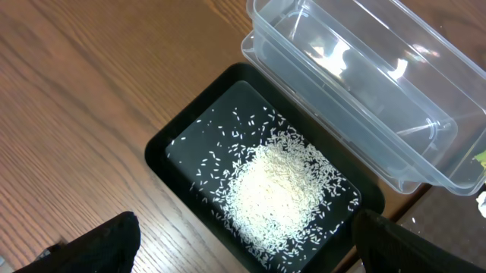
With respect to the fingers, the black tray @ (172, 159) is located on the left.
To be level with the black tray, the gripper must still advance 22 centimeters.
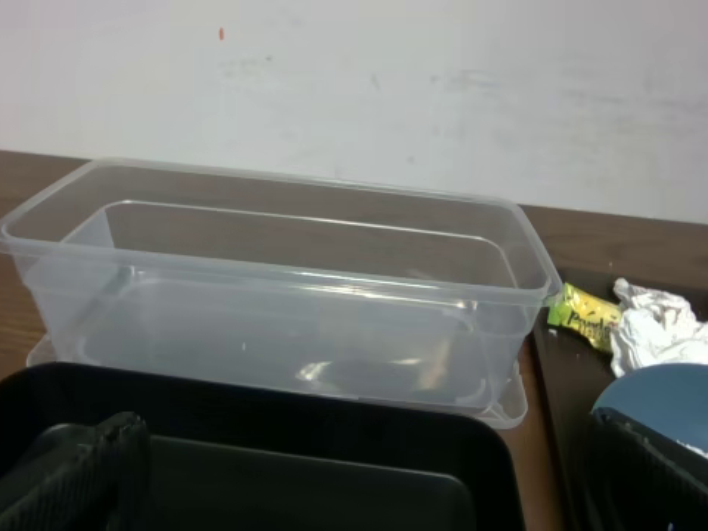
With respect to the fingers, the black tray @ (294, 462) is located on the left.
To be level with the dark brown serving tray @ (575, 375), the gripper must still advance 21 centimeters.
